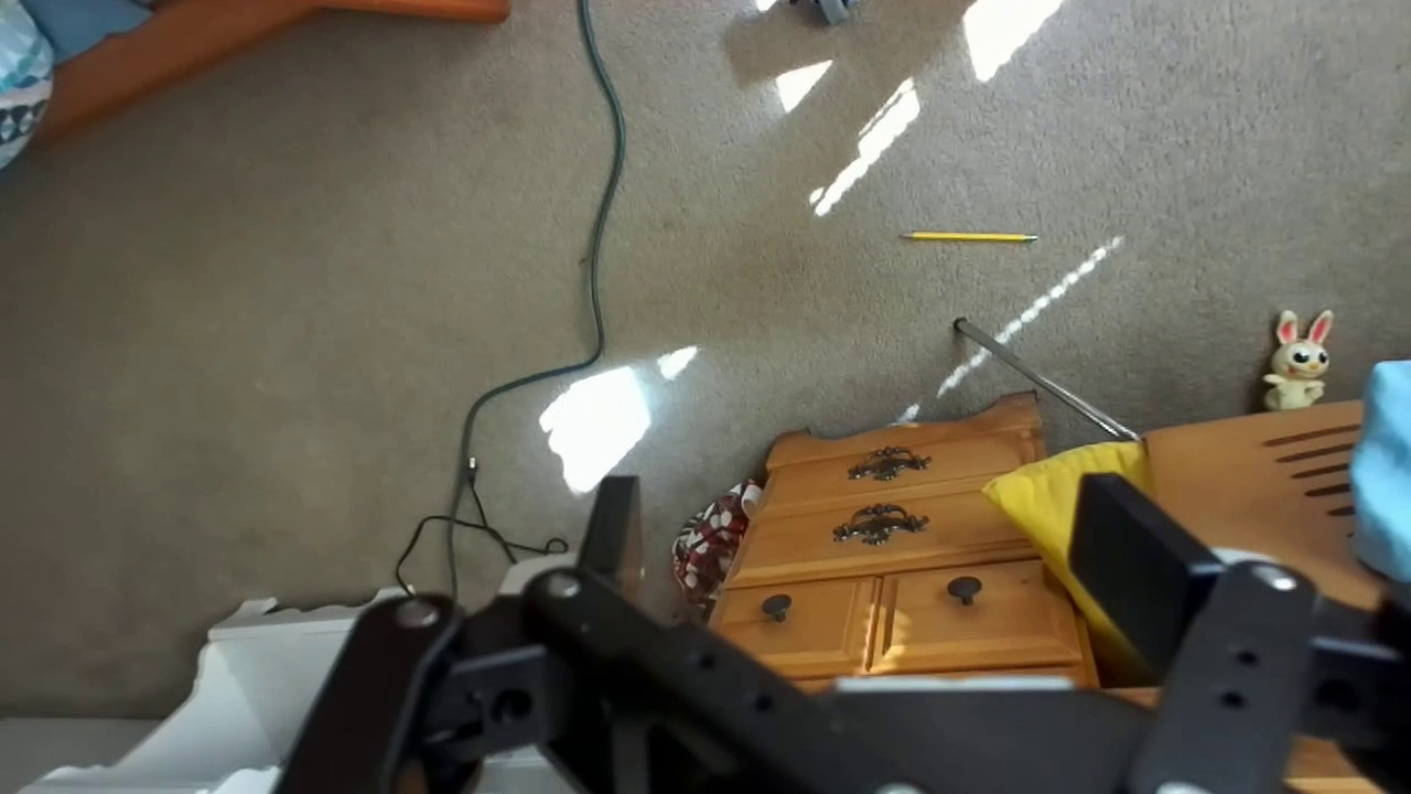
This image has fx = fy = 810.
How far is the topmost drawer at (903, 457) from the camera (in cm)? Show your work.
Physical span ≈ 34.5 cm
Endpoints: (769, 481), (1038, 434)
Span in pixels = √((1038 - 769)² + (481 - 434)²) = 273 px
Depth = focal length · physical span / span in pixels = 810 · 34.5 / 273 = 102.4 cm
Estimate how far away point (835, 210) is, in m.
1.067
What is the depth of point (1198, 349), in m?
1.012
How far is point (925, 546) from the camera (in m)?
0.846
